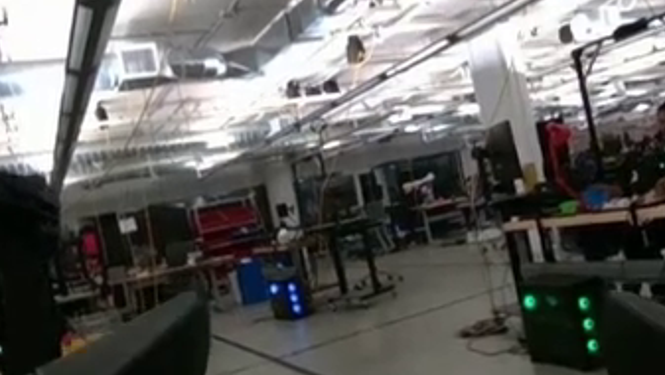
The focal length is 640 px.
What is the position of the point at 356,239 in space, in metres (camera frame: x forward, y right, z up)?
(6.195, 0.234, -0.509)

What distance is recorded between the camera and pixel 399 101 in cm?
591.2

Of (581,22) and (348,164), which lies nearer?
(581,22)

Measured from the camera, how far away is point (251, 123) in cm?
592.2

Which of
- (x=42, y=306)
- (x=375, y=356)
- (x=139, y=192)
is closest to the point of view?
(x=42, y=306)

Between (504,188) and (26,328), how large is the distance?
330.7 centimetres

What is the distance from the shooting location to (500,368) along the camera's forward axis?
345.1 cm

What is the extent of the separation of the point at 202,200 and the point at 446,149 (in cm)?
229.7

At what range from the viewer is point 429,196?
5.852m

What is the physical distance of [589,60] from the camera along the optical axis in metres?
3.872

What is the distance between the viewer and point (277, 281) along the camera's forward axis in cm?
594.5

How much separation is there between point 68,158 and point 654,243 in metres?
4.473

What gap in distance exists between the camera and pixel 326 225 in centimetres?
593.3

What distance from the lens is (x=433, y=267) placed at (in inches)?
245.48

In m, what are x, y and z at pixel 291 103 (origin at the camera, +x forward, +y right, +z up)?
(5.928, -0.375, 0.766)

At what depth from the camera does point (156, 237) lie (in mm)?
5565

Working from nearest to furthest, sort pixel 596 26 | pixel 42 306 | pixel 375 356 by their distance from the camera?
pixel 42 306 → pixel 375 356 → pixel 596 26

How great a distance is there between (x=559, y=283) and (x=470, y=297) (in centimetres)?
189.6

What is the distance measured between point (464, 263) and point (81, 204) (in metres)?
3.537

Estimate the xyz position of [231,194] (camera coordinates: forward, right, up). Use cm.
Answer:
(590.0, -91.5, -6.7)

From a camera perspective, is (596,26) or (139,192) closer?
(596,26)

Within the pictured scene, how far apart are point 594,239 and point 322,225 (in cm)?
299.1

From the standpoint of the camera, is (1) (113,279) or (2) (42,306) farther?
(1) (113,279)
